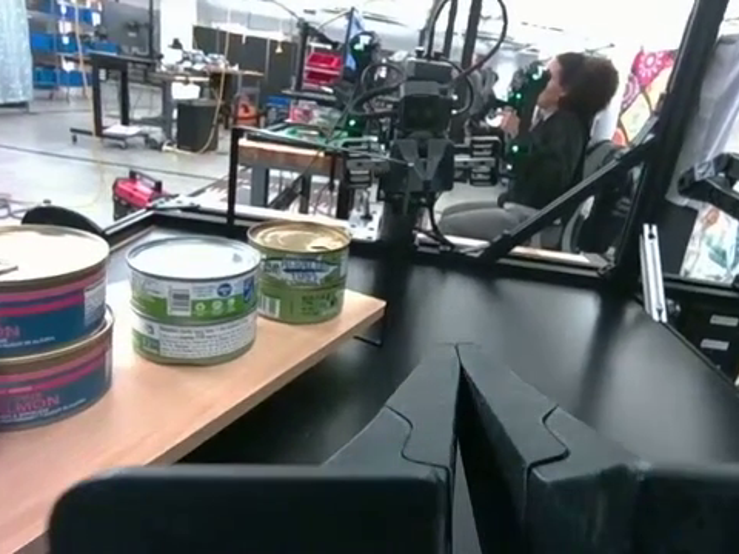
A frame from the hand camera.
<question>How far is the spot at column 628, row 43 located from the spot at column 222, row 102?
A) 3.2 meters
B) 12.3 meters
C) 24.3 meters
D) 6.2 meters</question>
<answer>A) 3.2 meters</answer>
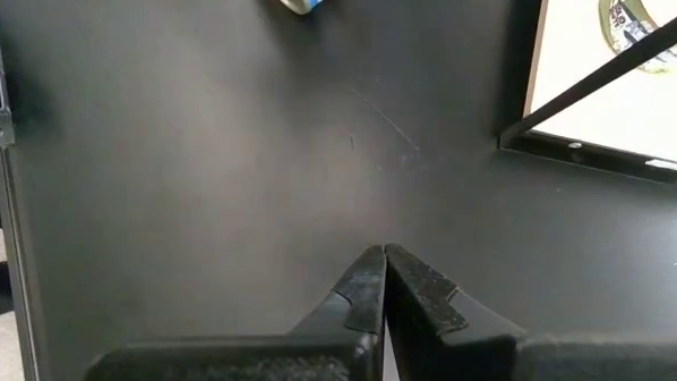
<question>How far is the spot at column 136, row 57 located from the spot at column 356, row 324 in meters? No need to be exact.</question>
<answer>0.3 meters</answer>
